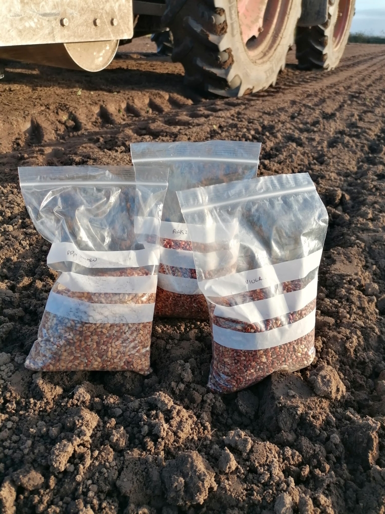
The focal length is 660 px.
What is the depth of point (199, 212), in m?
0.728
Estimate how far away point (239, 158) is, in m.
0.825
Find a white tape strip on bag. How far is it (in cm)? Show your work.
Position in the image: (260, 276)
Edges: (202, 292), (320, 261)
Size in pixels = √((320 − 202)² + (292 − 261)²) = 122 px
True size ≈ 13.4 cm
Distance = focal length × true size / size in pixels = 660 × 13.4 / 122 = 72.5 cm
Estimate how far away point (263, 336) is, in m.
0.721
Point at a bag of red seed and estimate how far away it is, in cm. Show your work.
Position in the image: (257, 273)
Edges: (257, 179), (257, 381)
Size in pixels = 381 − 179 = 202 px
True size ≈ 22.4 cm
Distance = focal length × true size / size in pixels = 660 × 22.4 / 202 = 73.2 cm
